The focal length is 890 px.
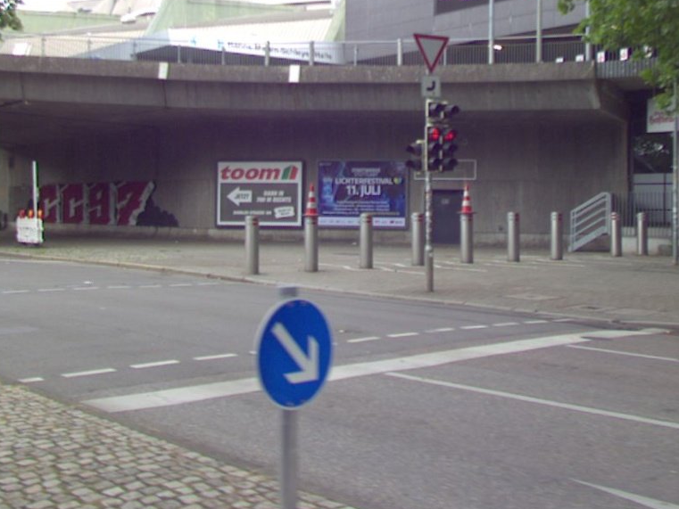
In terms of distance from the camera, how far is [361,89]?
3109cm

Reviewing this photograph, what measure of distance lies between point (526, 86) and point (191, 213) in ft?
51.0

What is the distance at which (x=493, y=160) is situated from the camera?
3462 centimetres

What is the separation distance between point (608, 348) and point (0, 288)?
11368 mm

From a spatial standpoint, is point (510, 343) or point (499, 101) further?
point (499, 101)

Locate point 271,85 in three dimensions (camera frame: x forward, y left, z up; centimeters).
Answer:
(3135, 241, 590)

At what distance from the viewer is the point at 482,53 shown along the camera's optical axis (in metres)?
30.2

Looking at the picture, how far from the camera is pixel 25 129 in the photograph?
40.7 m

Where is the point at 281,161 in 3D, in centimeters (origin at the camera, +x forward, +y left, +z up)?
(3605, 236, 369)

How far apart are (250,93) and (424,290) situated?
16447 mm

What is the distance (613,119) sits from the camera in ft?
106

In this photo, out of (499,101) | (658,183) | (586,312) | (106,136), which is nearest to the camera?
(586,312)

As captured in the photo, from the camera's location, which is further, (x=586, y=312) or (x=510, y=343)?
(x=586, y=312)

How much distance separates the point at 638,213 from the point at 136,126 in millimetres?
21449

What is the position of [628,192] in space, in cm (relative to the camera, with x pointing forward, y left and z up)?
(3357, -1077, 231)

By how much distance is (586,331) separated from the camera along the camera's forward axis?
1185cm

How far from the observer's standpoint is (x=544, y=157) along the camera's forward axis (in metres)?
34.2

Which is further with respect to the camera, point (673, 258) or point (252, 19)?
point (252, 19)

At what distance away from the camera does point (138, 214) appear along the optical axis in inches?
1613

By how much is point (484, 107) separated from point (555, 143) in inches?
191

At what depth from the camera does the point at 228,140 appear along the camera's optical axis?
36699 millimetres

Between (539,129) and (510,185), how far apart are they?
2370 mm

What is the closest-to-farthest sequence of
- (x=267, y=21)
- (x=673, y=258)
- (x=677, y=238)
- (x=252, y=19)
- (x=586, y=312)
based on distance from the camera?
1. (x=586, y=312)
2. (x=673, y=258)
3. (x=677, y=238)
4. (x=267, y=21)
5. (x=252, y=19)
